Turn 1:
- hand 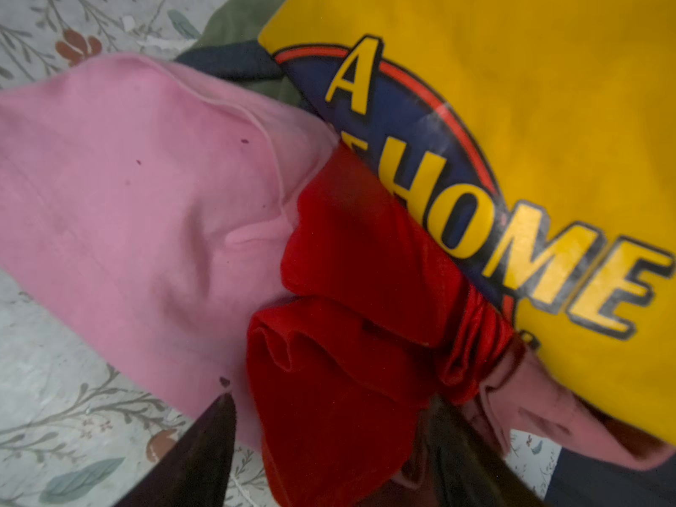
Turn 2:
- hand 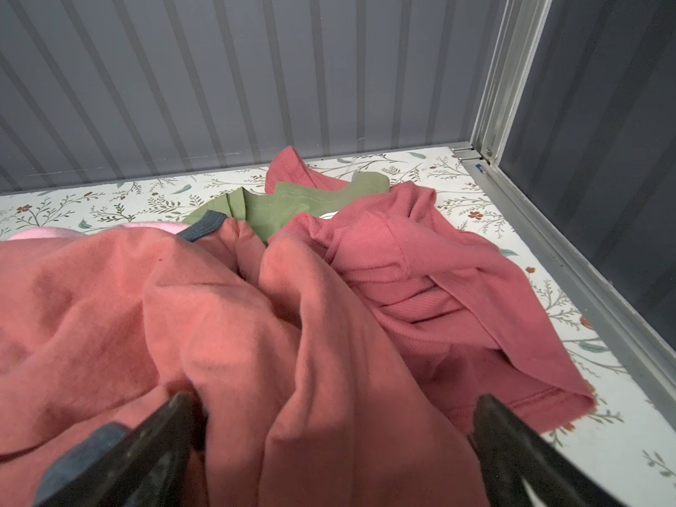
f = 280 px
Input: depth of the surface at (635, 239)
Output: ~26.7 centimetres
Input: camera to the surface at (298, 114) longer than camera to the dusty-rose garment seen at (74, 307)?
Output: yes
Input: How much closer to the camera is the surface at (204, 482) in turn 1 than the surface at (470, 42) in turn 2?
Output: 30.7 centimetres
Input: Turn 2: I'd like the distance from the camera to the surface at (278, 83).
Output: ~39.0 centimetres
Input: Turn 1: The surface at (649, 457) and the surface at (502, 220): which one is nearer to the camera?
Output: the surface at (502, 220)
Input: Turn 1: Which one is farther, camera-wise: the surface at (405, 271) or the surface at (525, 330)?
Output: the surface at (405, 271)
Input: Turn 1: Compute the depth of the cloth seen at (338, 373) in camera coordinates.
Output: ~12.1 centimetres
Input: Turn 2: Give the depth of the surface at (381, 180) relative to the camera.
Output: ~30.8 centimetres
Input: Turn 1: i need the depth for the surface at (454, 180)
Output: ~8.5 centimetres
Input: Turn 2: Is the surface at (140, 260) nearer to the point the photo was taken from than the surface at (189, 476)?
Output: no
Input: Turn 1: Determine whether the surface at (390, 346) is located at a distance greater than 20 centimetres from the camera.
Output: no
